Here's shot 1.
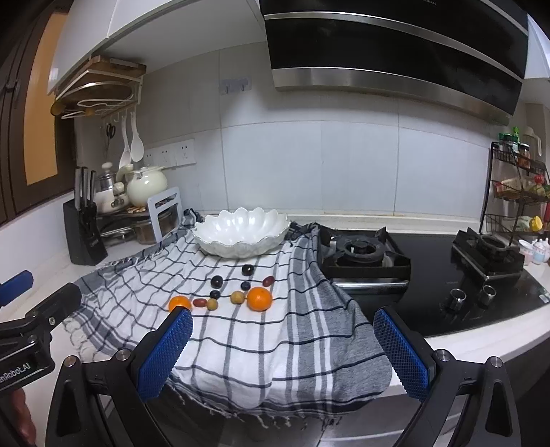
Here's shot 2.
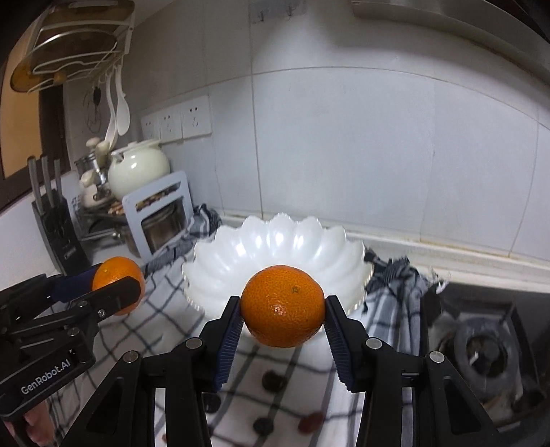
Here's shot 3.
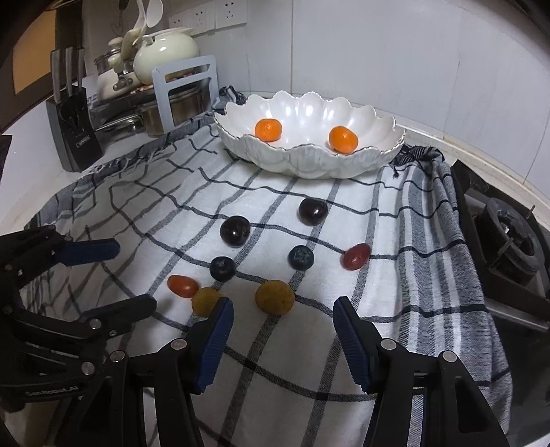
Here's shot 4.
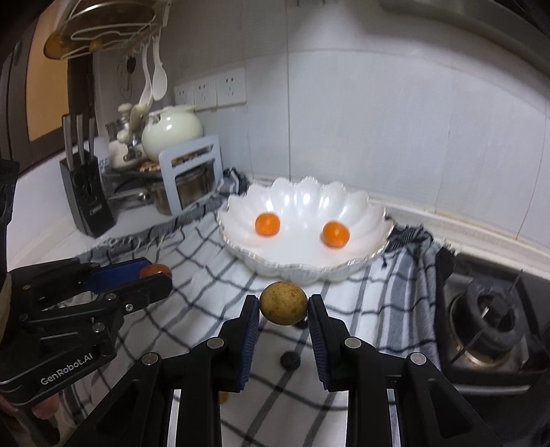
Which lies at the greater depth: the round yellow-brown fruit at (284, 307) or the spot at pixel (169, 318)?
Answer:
The spot at pixel (169, 318)
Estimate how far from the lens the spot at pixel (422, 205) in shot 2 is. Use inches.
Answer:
13.6 inches
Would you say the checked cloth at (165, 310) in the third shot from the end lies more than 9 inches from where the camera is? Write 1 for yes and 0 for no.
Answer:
1
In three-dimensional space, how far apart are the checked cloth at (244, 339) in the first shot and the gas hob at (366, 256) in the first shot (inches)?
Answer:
12.1 inches
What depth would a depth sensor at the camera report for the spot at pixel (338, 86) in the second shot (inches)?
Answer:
12.5 inches
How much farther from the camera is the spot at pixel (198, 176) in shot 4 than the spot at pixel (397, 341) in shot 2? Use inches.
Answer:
11.7 inches
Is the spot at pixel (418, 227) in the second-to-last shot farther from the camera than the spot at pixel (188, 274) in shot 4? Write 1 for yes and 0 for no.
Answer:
0
